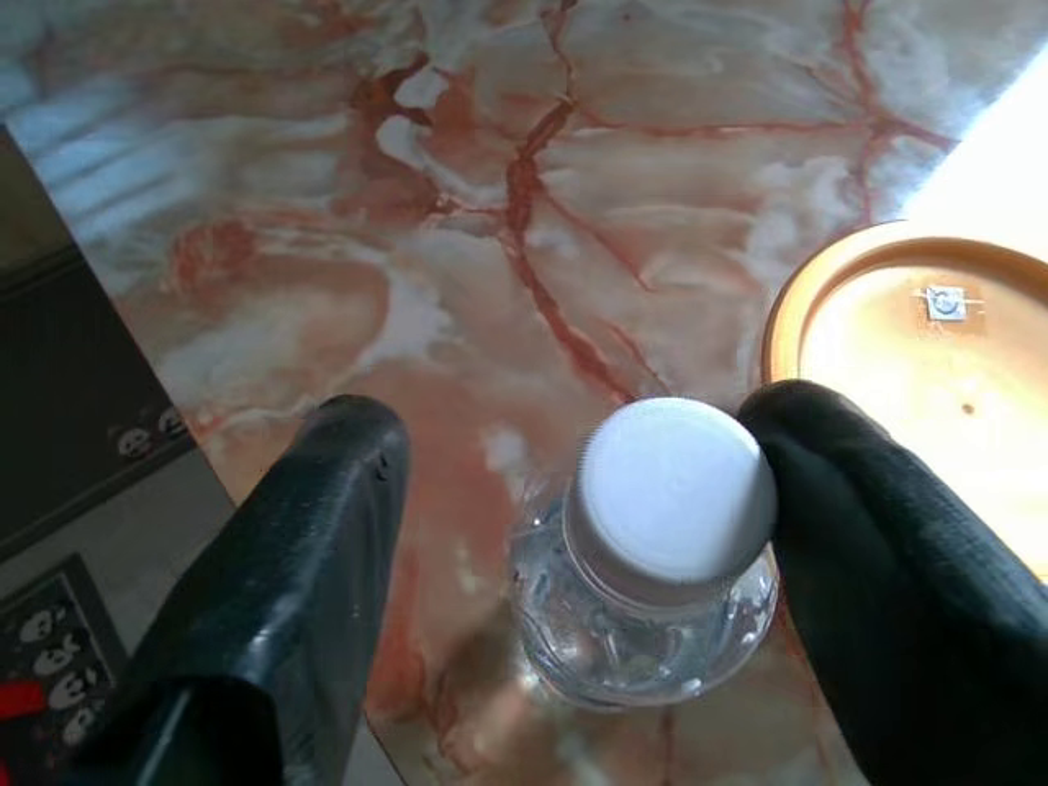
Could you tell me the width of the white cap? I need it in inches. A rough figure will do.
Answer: 1 inch
